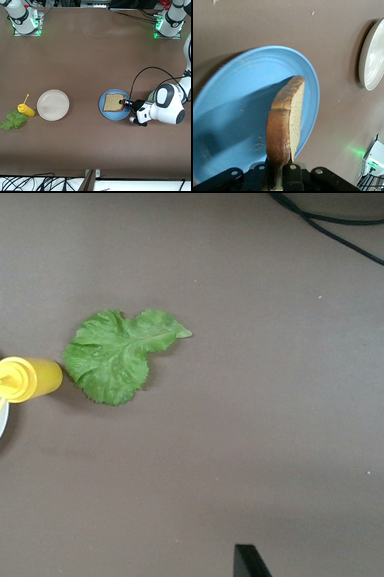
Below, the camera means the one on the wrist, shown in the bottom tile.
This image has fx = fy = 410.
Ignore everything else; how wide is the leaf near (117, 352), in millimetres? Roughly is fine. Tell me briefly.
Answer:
Around 104 millimetres, I'd say.
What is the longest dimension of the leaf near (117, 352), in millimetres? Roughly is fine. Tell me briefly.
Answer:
Estimated 146 millimetres.
